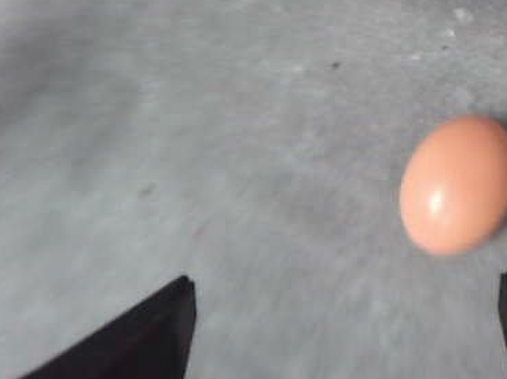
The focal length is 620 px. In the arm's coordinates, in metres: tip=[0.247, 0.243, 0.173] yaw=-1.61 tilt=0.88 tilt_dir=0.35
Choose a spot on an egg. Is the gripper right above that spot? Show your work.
Egg: pixel (458, 183)
Going straight down, the gripper lands at: (499, 358)
Offset right in the picture ≈ -0.002 m
Offset up in the picture ≈ 0.061 m
Picture right, in the arm's axes = (cos(yaw), sin(yaw)) = (cos(-1.61), sin(-1.61)) = (-0.039, -0.999)
Picture up, in the arm's axes = (-sin(yaw), cos(yaw)) = (0.999, -0.039)
Move = offset right · picture right + offset up · picture up = -0.002 · (-0.039, -0.999) + 0.061 · (0.999, -0.039) = (0.061, 0.000) m
Goal = tip + move = (0.247, 0.243) + (0.061, 0.000) = (0.308, 0.243) m
Length of the move = √(0.061² + 0.000²) = 0.061 m
Lined up (within 0.02 m)? 0.061 ≥ 0.02, so no
